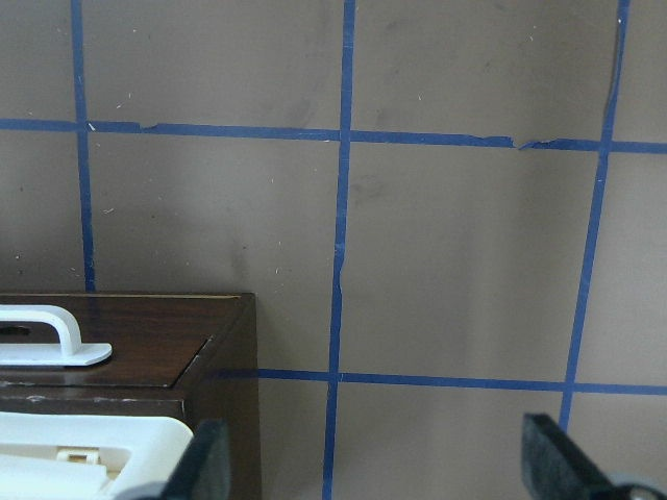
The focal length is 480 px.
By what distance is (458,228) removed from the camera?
18.10 inches

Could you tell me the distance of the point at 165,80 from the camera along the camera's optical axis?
43.8 cm

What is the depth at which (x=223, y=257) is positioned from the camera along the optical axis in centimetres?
47.0

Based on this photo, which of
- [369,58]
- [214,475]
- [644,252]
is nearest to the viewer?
[214,475]

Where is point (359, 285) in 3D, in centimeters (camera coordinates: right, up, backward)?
(2.4, -3.3, -47.3)

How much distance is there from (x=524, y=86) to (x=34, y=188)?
46.5cm

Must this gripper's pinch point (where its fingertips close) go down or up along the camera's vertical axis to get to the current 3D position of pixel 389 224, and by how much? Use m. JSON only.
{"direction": "up", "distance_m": 0.084}

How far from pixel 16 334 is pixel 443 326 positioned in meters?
0.368

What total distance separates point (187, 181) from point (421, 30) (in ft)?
0.829

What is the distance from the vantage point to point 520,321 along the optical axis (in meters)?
0.477

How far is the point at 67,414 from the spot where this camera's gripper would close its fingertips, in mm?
197

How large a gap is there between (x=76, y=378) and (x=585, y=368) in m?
0.453

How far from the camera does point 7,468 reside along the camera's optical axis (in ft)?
0.746

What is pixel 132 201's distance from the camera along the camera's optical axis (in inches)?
18.13

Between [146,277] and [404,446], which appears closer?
[146,277]

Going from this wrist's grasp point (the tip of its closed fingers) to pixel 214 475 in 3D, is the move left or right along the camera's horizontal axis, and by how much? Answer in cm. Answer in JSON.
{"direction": "left", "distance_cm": 4.4}

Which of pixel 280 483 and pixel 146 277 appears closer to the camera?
pixel 146 277

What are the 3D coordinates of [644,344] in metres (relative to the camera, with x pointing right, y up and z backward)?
(0.308, -0.092, -0.479)

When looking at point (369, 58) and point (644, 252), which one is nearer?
point (369, 58)

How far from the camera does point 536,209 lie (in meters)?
0.455

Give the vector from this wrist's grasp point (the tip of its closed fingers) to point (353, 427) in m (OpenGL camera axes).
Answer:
(0.007, -0.125, -0.342)

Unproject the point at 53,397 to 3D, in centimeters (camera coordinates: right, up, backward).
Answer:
(-15.8, -8.2, -27.1)

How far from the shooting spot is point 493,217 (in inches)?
18.00

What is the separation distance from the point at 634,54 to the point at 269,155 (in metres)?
0.338

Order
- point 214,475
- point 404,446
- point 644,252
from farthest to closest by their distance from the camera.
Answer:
point 404,446
point 644,252
point 214,475

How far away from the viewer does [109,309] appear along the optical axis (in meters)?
0.427

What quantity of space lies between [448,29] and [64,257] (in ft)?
1.376
